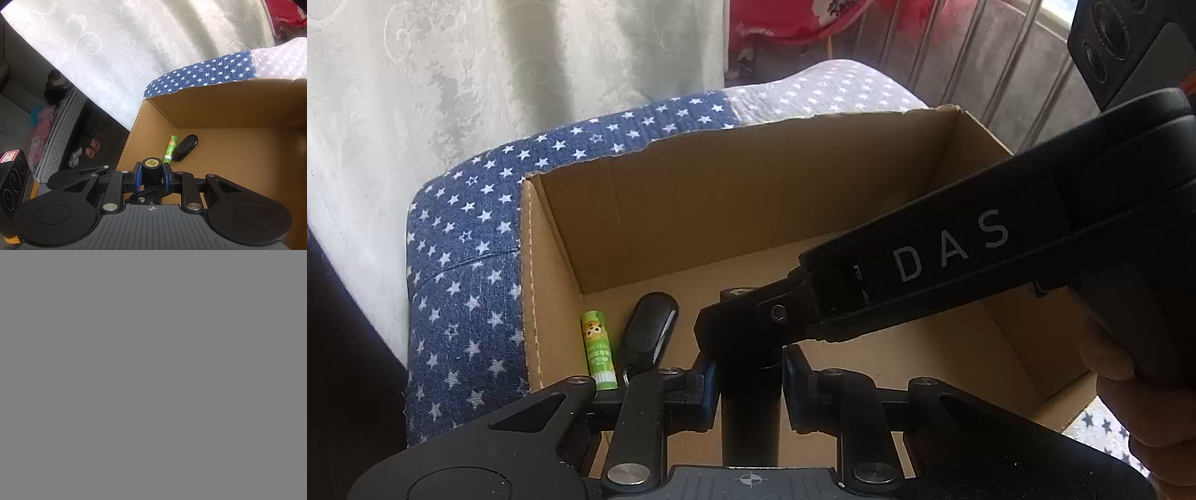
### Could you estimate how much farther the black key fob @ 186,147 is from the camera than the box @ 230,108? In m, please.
0.069

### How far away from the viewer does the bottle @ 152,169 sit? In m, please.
0.124

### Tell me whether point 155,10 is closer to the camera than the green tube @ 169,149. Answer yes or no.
no

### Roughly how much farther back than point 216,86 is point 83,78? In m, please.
0.126

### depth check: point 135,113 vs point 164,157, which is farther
point 135,113

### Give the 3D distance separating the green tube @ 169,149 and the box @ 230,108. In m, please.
0.144

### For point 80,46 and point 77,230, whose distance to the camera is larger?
point 80,46

